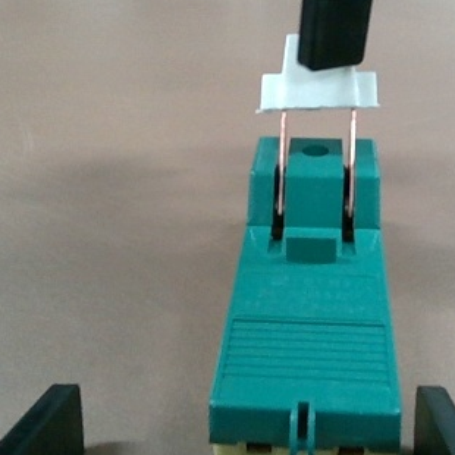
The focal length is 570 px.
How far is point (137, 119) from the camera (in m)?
0.328
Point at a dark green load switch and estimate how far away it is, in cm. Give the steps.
Pixel: (311, 333)
Opposite edges: (228, 311), (391, 313)
Span in the image = √((391 − 228)² + (313 − 311)²) = 163 px
Actual span ≈ 4.1 cm
Depth = focal length × actual span / span in the image = 570 × 4.1 / 163 = 14.3 cm
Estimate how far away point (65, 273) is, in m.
0.209
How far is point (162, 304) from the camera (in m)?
0.195
